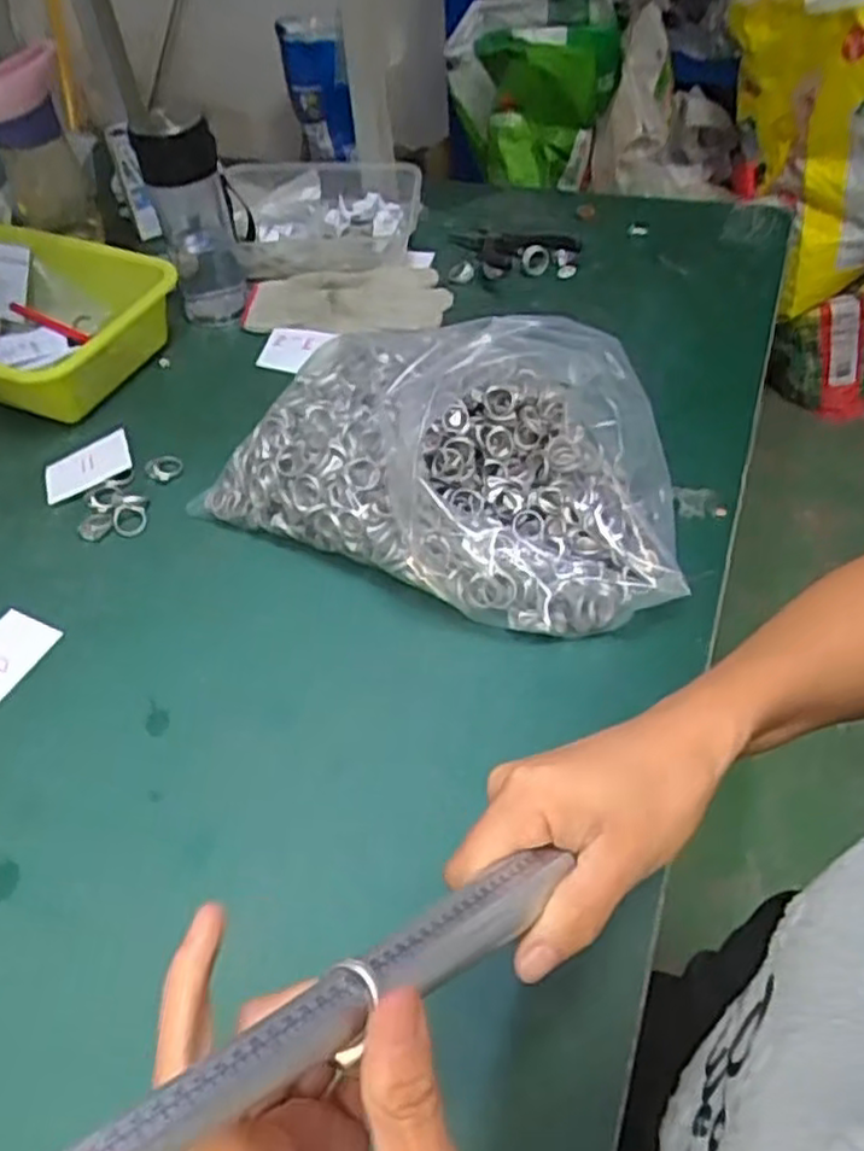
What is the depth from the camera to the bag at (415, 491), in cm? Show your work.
Opposite edges: (256, 425), (688, 593)
Physical span parallel to the image plane ≈ 33.1 cm
Span in the image = √((688 - 256)² + (593 - 425)²) = 464 px
Focal length ≈ 830 px
Depth = focal length · physical span / span in the image = 830 · 33.1 / 464 = 59.2 cm
